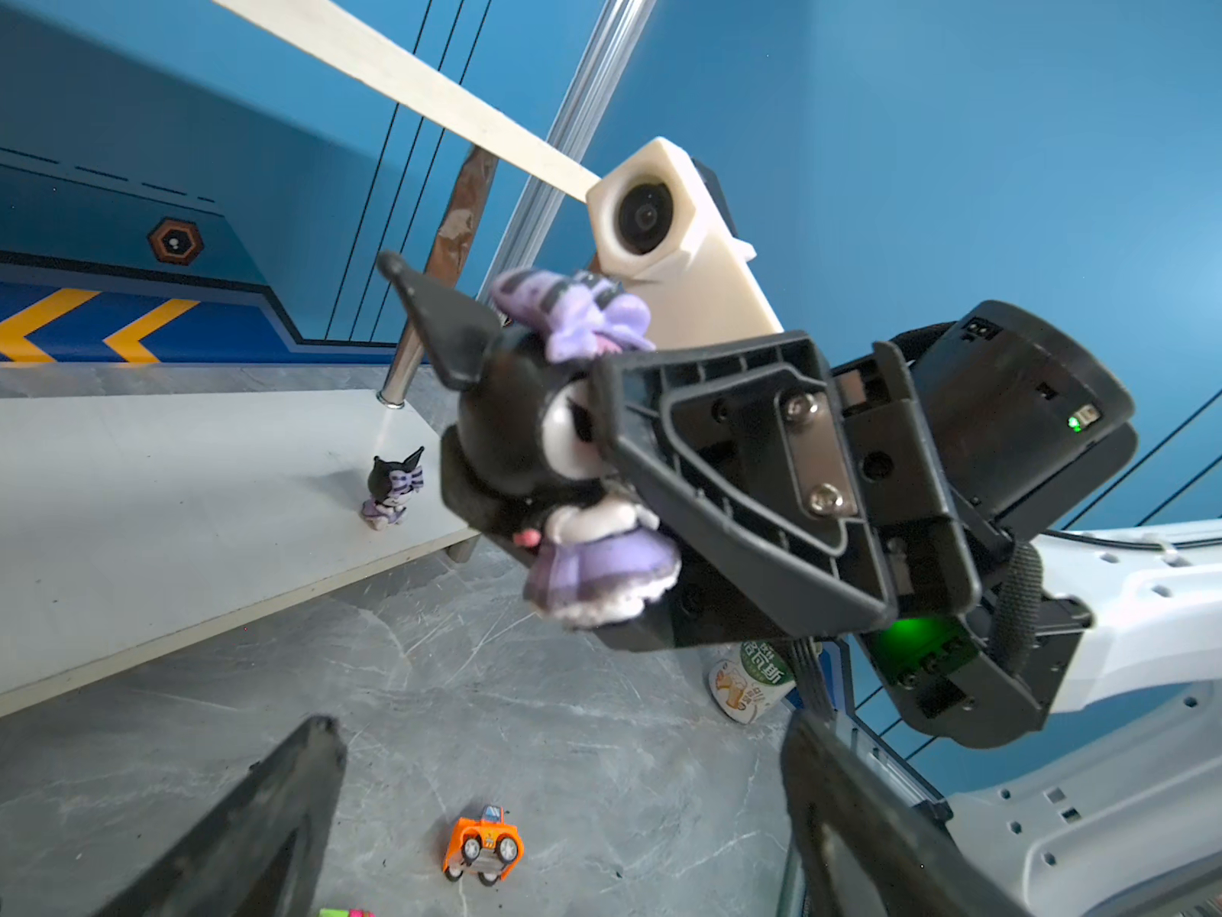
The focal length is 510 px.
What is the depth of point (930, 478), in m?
0.117
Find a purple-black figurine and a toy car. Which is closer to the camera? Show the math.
Purple-black figurine: at (392, 482), depth ≈ 38.5 cm
Toy car: at (484, 848), depth ≈ 31.0 cm
Depths: 31.0 < 38.5
Closer to the camera: toy car
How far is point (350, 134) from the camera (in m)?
0.557
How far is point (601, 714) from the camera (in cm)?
46.8
